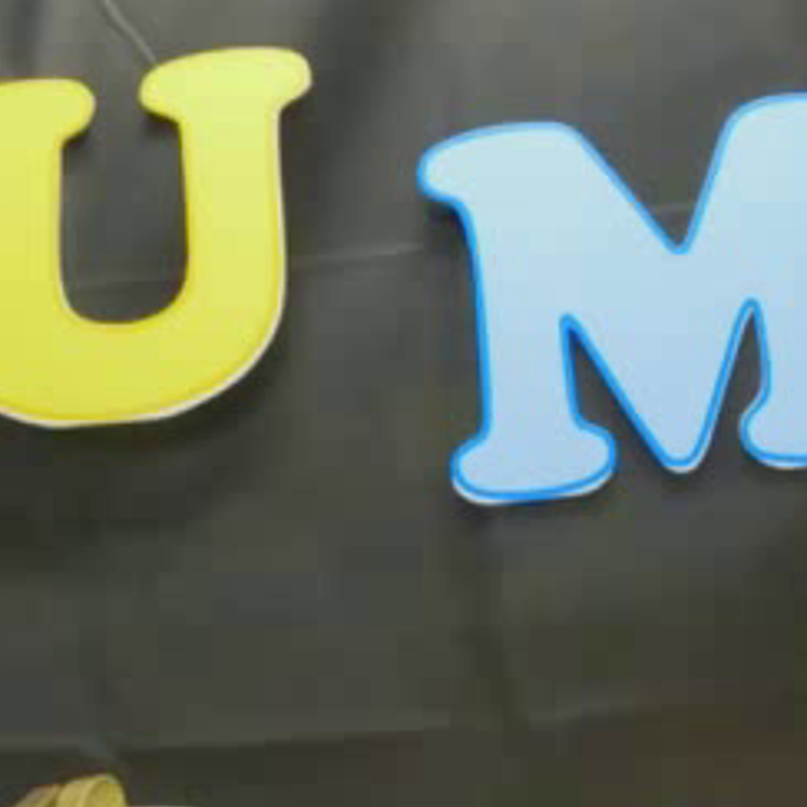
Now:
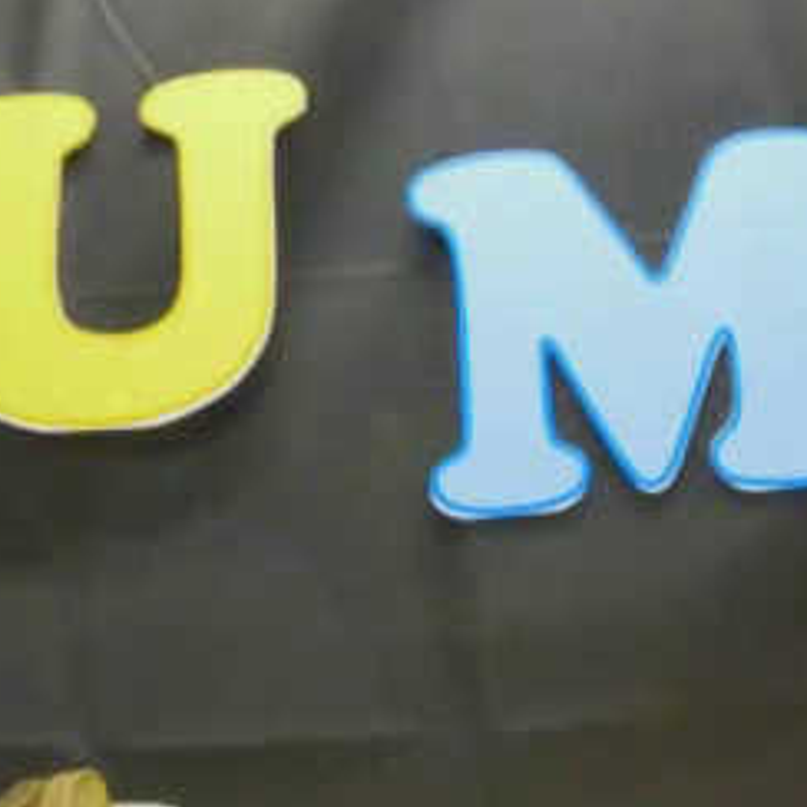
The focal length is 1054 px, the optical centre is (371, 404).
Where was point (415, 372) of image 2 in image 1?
[432, 354]
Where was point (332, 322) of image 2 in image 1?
[345, 305]
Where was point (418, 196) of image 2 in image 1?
[429, 173]
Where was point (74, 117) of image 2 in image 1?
[73, 103]
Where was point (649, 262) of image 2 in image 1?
[671, 234]
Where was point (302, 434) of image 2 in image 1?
[318, 422]
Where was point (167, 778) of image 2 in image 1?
[189, 779]
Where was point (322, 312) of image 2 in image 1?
[334, 295]
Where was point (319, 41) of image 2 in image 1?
[322, 17]
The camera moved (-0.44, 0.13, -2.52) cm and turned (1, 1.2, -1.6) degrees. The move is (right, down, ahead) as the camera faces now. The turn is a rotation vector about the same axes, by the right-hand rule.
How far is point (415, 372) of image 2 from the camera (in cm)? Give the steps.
Same point in image 1: (432, 354)
Lens distortion: small
Without the rotation = (432, 354) rotated by (-1, -1.2, 1.6) degrees = (411, 374)
Parallax in x = 411 - 415 = -4 px, too small to triangulate
Depth by eye: about 81.6 cm
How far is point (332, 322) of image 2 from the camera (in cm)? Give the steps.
Same point in image 1: (345, 305)
Lens distortion: too large to triangulate
Depth by eye: about 82.4 cm
